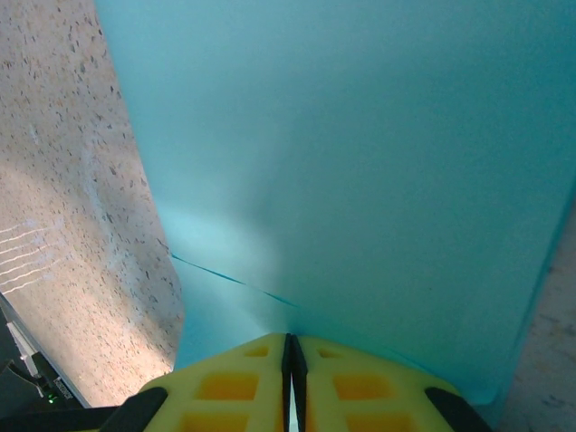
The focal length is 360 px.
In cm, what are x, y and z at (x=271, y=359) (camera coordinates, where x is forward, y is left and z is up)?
(7.4, 0.4, -3.0)

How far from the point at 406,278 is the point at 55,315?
1.119ft

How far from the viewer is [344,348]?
7.9 centimetres

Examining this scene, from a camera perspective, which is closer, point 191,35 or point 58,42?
point 191,35

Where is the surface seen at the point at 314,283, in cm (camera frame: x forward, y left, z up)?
(8.0, -0.6, -1.5)

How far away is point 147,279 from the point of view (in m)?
0.143

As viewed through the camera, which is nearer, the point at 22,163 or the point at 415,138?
the point at 415,138

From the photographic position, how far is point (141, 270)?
0.144 meters

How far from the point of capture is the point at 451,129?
0.050 meters

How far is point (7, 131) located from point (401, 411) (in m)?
0.248

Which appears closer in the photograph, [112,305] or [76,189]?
[76,189]

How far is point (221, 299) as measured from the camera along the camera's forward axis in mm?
108

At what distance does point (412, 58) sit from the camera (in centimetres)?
5.1

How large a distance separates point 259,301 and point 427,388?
0.048 meters

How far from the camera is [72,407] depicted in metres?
0.403

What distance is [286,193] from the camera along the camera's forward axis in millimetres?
75

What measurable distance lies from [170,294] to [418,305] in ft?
0.324

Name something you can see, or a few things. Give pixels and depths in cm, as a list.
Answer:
- sheet [360,152]: 6.1 cm
